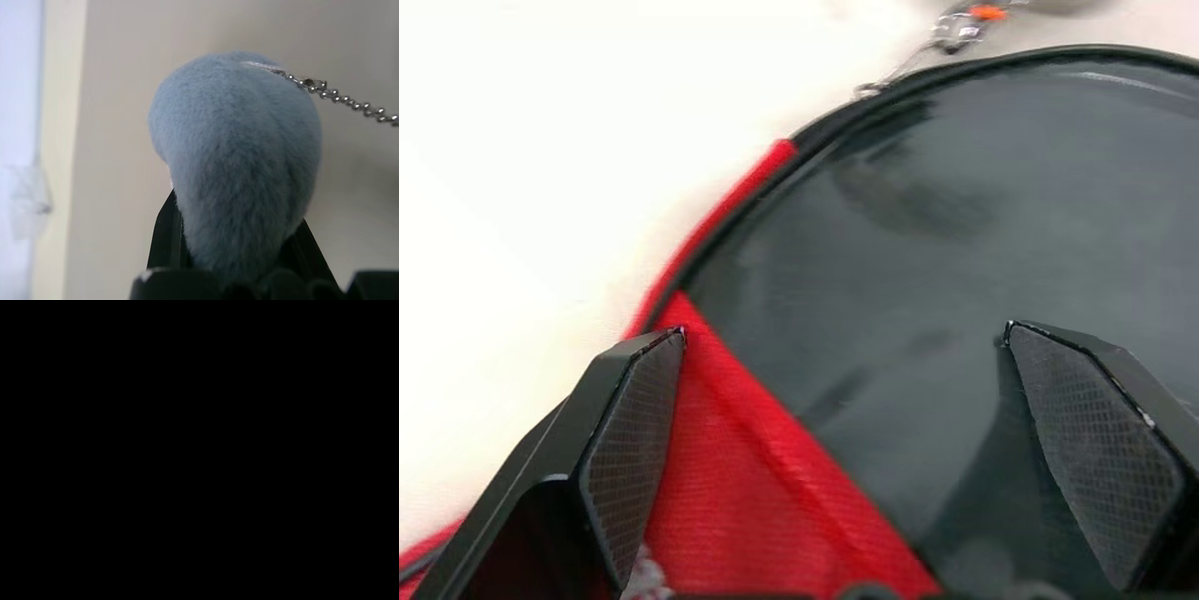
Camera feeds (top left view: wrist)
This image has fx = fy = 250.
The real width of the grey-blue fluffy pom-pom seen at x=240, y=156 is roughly 4.2 centimeters.
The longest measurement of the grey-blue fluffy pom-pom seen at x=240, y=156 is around 6.0 centimeters.
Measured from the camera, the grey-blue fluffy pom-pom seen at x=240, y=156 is 5.6 centimeters away.
